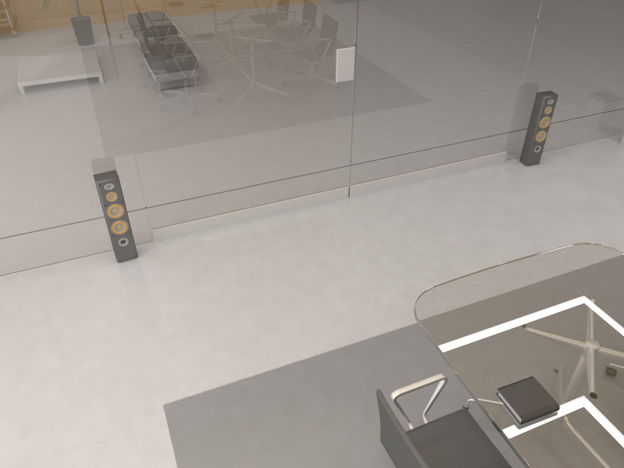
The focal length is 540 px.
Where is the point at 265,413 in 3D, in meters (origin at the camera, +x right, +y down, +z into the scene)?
(-0.26, 0.99, 2.99)

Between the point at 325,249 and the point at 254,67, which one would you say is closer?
the point at 254,67

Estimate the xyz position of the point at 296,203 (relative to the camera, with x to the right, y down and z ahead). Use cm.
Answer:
(-13, -26, 461)

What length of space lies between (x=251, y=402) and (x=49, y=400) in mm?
1150

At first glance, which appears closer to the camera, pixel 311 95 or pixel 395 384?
pixel 395 384

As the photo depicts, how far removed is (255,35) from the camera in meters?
3.69

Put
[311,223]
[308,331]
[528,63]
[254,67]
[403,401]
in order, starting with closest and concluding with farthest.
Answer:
1. [403,401]
2. [308,331]
3. [254,67]
4. [311,223]
5. [528,63]

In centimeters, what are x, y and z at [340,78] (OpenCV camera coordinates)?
(22, -118, 412)

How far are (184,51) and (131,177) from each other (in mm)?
983

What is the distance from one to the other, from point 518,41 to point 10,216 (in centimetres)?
421

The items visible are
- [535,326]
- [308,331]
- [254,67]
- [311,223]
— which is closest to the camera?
[535,326]

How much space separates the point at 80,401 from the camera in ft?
10.0

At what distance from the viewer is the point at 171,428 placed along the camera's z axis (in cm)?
291

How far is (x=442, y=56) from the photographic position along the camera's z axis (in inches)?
172

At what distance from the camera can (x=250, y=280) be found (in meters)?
3.90

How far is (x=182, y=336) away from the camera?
3461 mm

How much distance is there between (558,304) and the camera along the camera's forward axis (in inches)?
104

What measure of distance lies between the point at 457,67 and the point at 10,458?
413cm

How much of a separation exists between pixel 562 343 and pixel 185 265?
2631mm

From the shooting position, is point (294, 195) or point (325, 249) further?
point (294, 195)

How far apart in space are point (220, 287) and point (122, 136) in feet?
4.08

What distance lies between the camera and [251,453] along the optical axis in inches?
110

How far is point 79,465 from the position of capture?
2.75 metres
